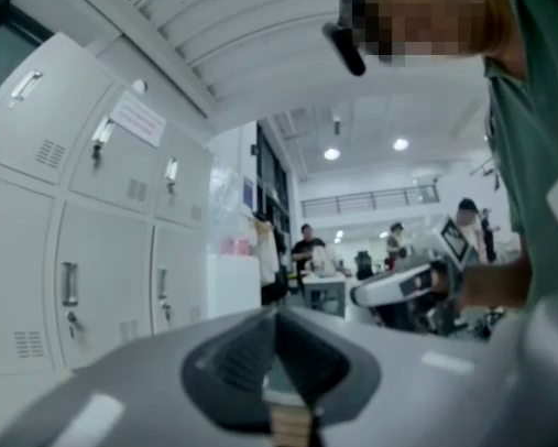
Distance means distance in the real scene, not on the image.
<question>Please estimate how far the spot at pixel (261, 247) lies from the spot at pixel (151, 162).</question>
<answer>1.42 meters</answer>
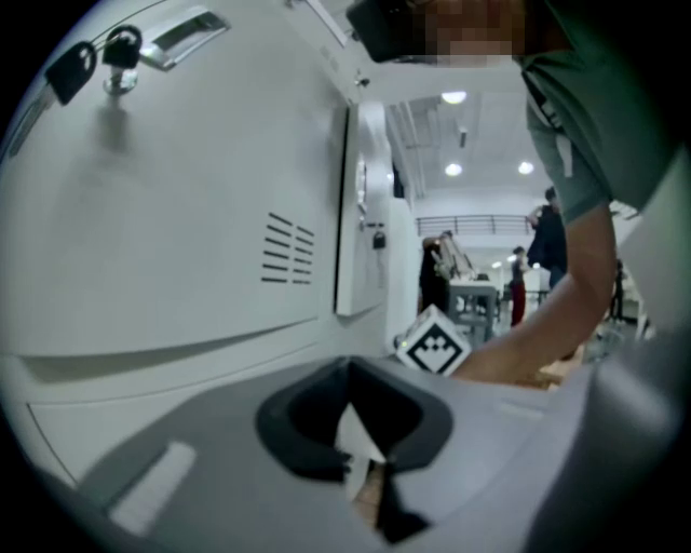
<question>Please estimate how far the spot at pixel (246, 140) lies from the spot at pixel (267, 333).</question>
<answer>0.16 meters</answer>
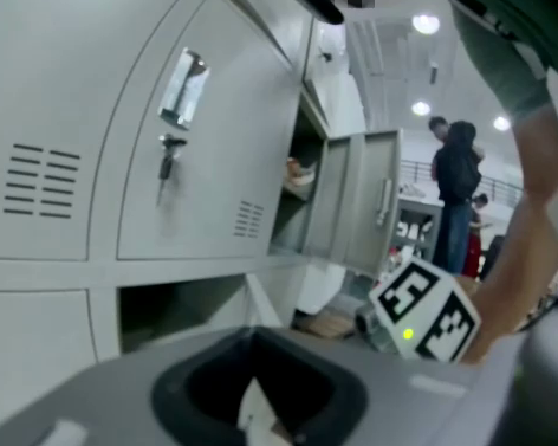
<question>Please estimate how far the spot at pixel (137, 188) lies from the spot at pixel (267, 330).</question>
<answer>0.19 meters</answer>
